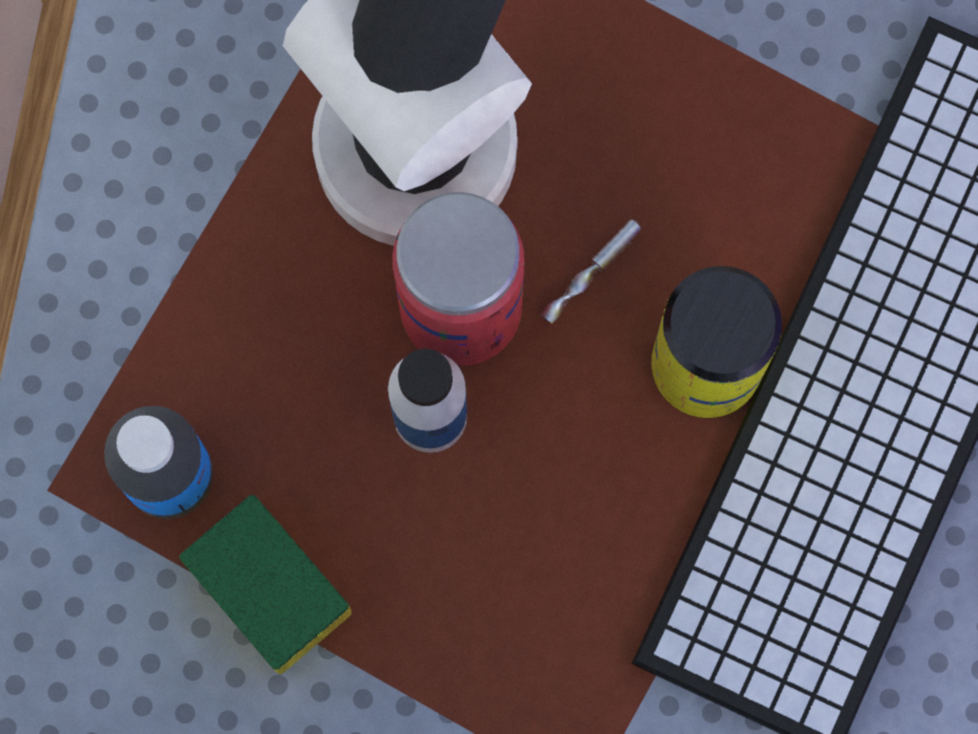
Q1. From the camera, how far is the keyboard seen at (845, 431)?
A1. ~160 cm

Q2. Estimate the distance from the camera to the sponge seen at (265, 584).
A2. ~156 cm

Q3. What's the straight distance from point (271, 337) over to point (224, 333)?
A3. ~3 cm

